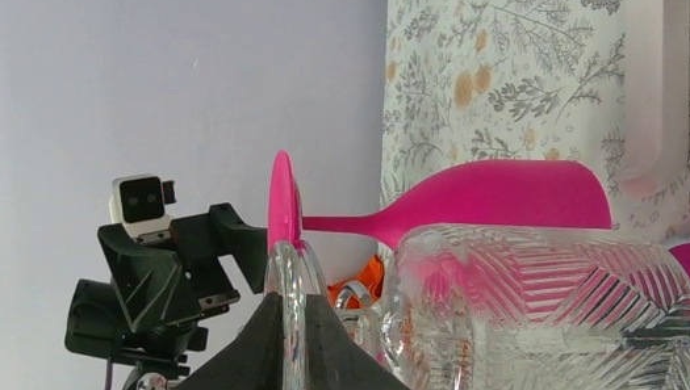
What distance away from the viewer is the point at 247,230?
0.476 m

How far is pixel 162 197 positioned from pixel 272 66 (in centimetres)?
37.7

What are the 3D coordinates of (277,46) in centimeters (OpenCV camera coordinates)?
(-10.1, -22.0, 85.4)

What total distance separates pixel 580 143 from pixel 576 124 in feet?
0.053

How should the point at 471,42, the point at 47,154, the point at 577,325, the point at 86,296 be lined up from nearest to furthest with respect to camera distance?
the point at 577,325, the point at 86,296, the point at 471,42, the point at 47,154

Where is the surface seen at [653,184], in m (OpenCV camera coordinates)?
(0.179, -0.006, 0.345)

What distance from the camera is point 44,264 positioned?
0.779 meters

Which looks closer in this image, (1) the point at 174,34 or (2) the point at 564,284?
(2) the point at 564,284

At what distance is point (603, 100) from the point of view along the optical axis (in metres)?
0.418

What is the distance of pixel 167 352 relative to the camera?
534mm

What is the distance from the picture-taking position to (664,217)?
0.364 meters

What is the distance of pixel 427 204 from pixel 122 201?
32.4cm

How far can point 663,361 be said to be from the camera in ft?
0.548

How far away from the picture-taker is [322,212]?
0.886m

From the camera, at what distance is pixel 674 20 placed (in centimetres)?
35.1

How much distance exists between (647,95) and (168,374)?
17.75 inches

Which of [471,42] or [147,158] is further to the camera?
[147,158]

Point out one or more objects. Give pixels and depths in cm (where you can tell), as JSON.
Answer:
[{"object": "bright pink wine glass", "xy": [493, 197]}, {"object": "white pole", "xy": [657, 53], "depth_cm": 35.1}, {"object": "clear cut-pattern wine glass", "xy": [552, 315]}]
